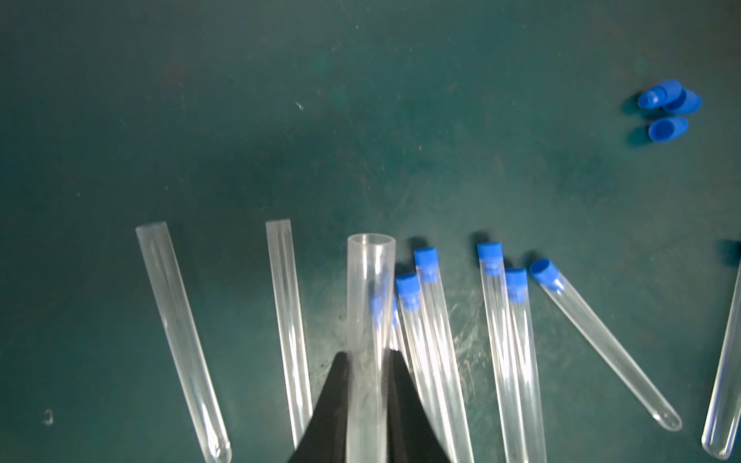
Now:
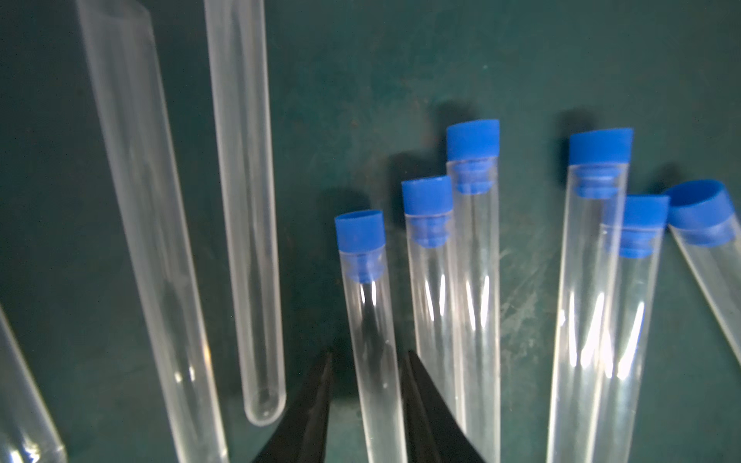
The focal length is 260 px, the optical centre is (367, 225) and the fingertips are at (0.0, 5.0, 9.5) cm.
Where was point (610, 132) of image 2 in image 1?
[492, 245]
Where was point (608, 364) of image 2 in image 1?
[520, 363]
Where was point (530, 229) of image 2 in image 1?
[466, 291]
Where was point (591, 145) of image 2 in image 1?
[485, 251]
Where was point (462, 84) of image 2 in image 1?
[420, 227]
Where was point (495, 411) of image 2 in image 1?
[459, 400]
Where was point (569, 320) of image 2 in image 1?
[495, 340]
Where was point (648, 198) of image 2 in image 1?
[516, 273]
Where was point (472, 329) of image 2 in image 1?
[443, 351]
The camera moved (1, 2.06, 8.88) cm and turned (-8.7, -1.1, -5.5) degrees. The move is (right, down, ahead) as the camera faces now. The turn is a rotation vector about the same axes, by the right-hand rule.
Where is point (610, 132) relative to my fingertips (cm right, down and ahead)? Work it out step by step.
In image 1: (492, 245)
Lens distortion: small
With the camera's turn undone = (492, 245) rotated by (8.7, 1.1, 5.5) degrees = (497, 218)
Shift in x = 497 − 610 = -113 px
Pixels from centre = 497 − 367 = 130 px
Depth = (focal length × move right − pixels from centre × move ahead) / shift = (260 × 1 − 130 × 8.88) / (-113) = (260 − 1154.4) / (-113) = -894.4 / (-113) = 7.9 cm
Right of the camera = (x − centre x) × depth / focal length = (610 − 367) × 7.9 / 260 = 7.4 cm
Down from the camera = (y − centre y) × depth / focal length = (132 − 225) × 7.9 / 260 = -2.8 cm
Offset = (right, down, depth) − fingertips = (7.4, -2.8, 7.9) − (0.0, 5.0, 9.5) = (7.4, -7.8, -1.6) cm
If I closed now, would that point be between the fingertips? no
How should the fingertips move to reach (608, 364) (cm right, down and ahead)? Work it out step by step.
In image 1: (520, 363)
Lens distortion: small
With the camera's turn undone = (520, 363) rotated by (8.7, 1.1, 5.5) degrees = (505, 330)
Shift in x = 505 − 608 = -103 px
Pixels from centre = 505 − 367 = 138 px
Depth = (focal length × move right − pixels from centre × move ahead) / shift = (260 × 1 − 138 × 8.88) / (-103) = (260 − 1225.44) / (-103) = -965.44 / (-103) = 9.4 cm
Right of the camera ≈ 8.8 cm
Down from the camera ≈ 4.8 cm
Offset = (right, down, depth) − fingertips = (8.8, 4.8, 9.4) − (0.0, 5.0, 9.5) = (8.8, -0.2, -0.1) cm
If I closed now, would that point be between the fingertips? no
